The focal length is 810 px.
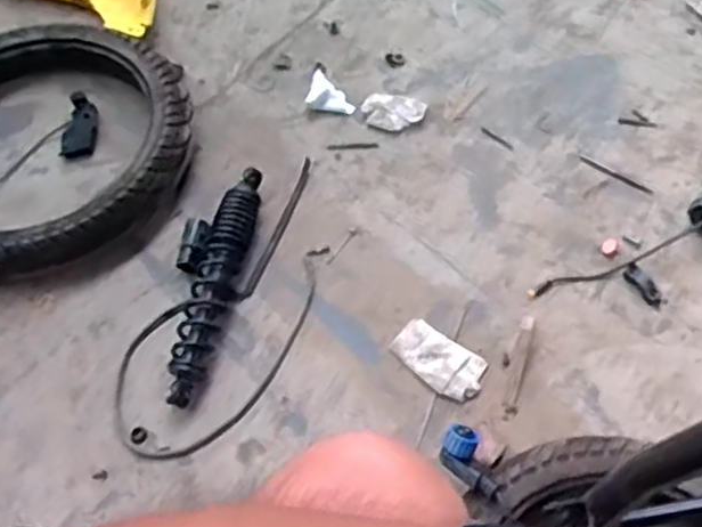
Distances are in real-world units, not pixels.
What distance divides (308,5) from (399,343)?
1.711 feet

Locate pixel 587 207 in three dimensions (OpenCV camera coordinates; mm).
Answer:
(283, -67, 941)

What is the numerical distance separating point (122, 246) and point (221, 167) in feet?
0.483

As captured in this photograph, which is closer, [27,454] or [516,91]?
[27,454]

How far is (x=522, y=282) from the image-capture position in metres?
0.903

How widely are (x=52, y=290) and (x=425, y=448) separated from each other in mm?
437

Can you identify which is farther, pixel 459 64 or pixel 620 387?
pixel 459 64

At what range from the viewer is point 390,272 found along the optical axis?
91.8 centimetres

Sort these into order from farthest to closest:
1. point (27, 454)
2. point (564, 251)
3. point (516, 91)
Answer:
point (516, 91) → point (564, 251) → point (27, 454)

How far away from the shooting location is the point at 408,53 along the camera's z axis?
1.067m

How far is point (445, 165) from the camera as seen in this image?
3.224ft

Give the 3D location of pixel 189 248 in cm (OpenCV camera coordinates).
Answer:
(-17.6, -1.8, 91.0)

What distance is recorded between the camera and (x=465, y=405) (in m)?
0.839

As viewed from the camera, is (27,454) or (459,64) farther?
(459,64)

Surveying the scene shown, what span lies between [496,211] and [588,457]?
31.8 centimetres

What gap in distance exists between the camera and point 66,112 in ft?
3.212

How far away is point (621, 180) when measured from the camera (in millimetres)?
955

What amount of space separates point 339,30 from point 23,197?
17.96 inches

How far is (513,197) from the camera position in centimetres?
95.3

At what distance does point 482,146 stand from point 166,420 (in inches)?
19.10

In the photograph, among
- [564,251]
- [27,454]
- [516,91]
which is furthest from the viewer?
[516,91]

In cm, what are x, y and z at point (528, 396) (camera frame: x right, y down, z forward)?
(18.7, 13.9, 84.2)

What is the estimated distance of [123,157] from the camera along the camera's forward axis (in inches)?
39.48
